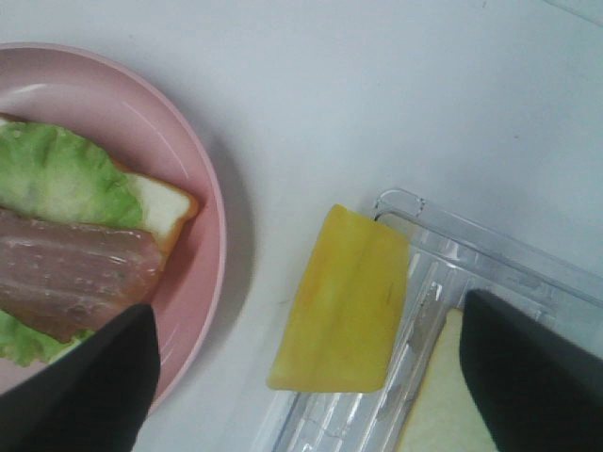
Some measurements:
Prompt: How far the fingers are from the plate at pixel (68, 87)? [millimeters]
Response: Around 203 millimeters, I'd say.

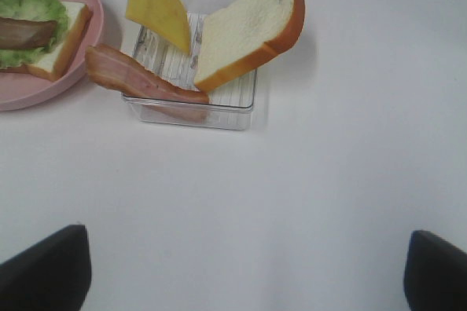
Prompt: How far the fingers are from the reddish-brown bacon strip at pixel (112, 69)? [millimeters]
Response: Around 309 millimeters, I'd say.

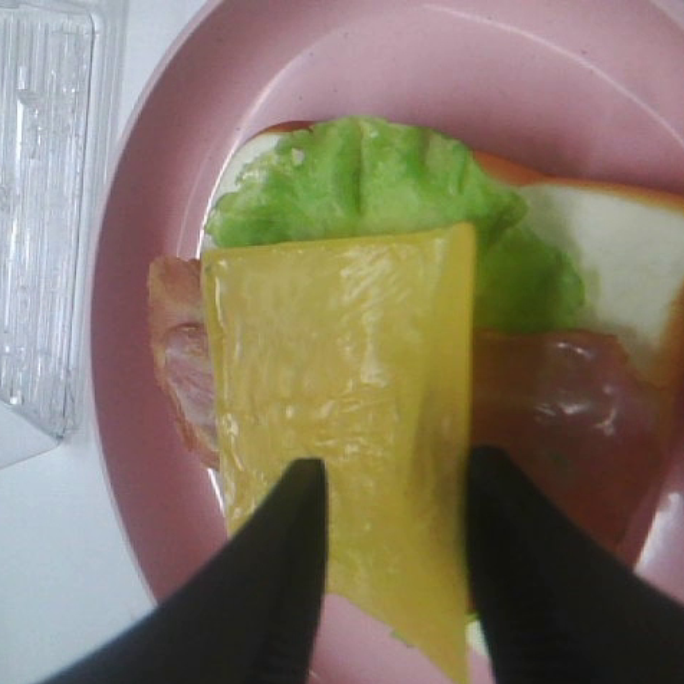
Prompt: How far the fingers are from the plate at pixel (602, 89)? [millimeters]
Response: Around 89 millimeters, I'd say.

